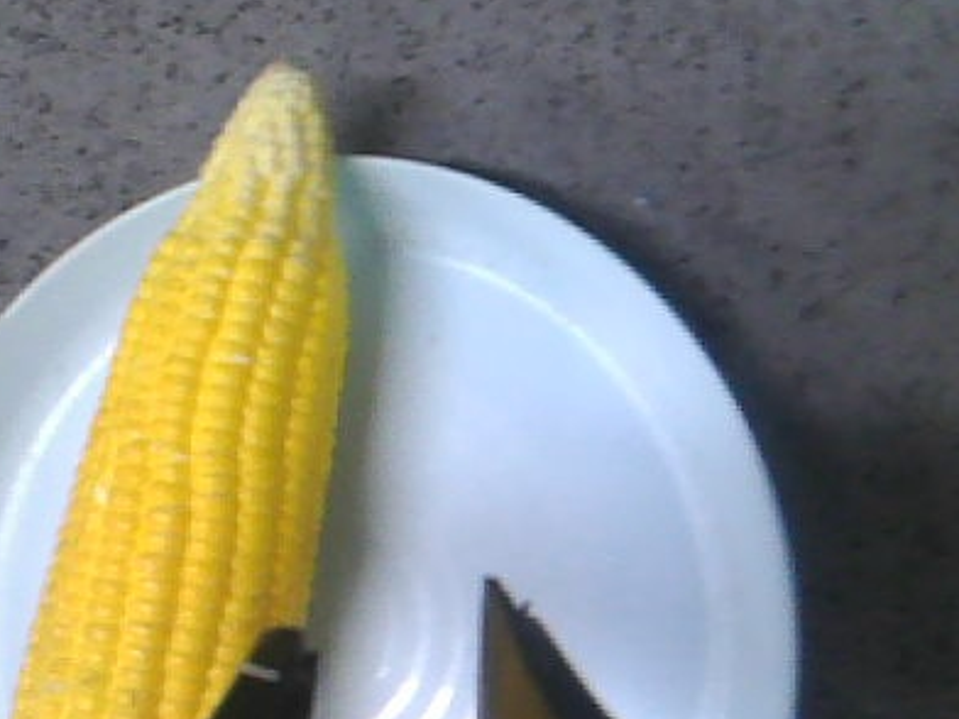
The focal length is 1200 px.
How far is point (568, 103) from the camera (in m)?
0.24
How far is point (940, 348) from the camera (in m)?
0.21
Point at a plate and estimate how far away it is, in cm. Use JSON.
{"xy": [546, 438], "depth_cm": 22.7}
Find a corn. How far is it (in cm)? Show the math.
Pixel: (192, 519)
Endpoints: (73, 494), (314, 562)
Span in pixels = √((314 - 73)² + (562 - 494)²) = 250 px
Actual span ≈ 4.5 cm
Distance = focal length × actual span / span in pixels = 1200 × 4.5 / 250 = 21.6 cm
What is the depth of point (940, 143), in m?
0.22
